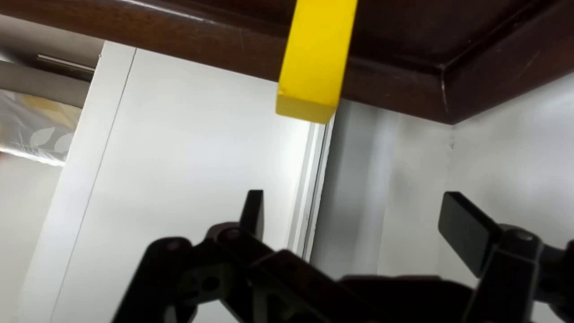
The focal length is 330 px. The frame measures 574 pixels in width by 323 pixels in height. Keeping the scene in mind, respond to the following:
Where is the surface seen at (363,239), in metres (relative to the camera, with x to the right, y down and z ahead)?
(0.281, 0.290, 1.239)

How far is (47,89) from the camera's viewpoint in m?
2.158

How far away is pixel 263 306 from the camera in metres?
0.098

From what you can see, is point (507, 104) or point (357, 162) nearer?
point (507, 104)

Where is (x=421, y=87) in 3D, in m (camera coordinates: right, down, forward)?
(0.097, -0.055, 0.243)

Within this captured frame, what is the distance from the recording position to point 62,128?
2.180 m

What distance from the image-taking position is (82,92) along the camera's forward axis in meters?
2.187

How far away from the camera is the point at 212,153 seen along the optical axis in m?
1.251

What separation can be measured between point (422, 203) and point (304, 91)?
0.268m

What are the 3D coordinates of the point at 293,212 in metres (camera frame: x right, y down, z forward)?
(0.017, 0.184, 1.207)

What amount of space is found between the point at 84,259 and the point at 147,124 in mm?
540

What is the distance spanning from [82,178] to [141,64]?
1.608 ft

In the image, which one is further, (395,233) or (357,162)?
(357,162)

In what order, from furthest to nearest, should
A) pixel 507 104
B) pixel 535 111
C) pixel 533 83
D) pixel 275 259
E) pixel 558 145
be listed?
pixel 507 104 > pixel 535 111 > pixel 558 145 > pixel 533 83 > pixel 275 259

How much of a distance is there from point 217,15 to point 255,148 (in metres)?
1.043

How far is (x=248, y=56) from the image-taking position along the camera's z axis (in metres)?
0.233

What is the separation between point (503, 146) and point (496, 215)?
0.054 m

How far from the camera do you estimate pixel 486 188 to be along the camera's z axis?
0.266 m

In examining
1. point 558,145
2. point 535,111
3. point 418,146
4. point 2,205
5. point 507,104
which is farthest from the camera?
point 2,205

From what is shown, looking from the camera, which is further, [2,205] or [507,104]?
[2,205]

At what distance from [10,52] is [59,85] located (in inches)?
18.30

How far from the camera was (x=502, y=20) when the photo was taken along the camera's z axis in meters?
0.183

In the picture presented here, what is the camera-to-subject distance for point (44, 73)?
2.213 m
